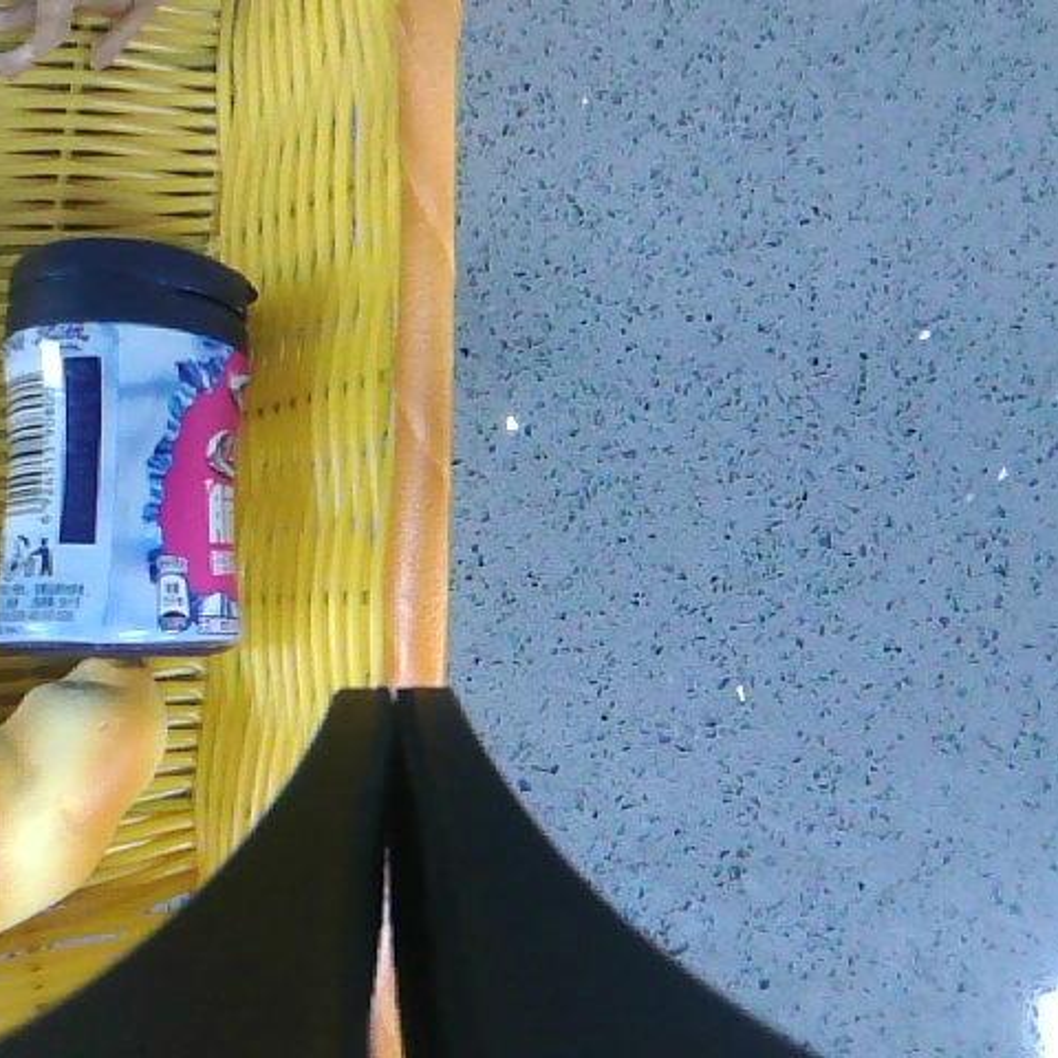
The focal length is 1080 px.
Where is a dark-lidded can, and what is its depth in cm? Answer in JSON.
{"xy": [124, 336], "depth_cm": 20.6}
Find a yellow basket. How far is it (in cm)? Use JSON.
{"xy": [265, 133], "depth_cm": 24.8}
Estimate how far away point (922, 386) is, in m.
0.306
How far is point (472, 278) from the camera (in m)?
0.279
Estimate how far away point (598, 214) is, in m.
0.290
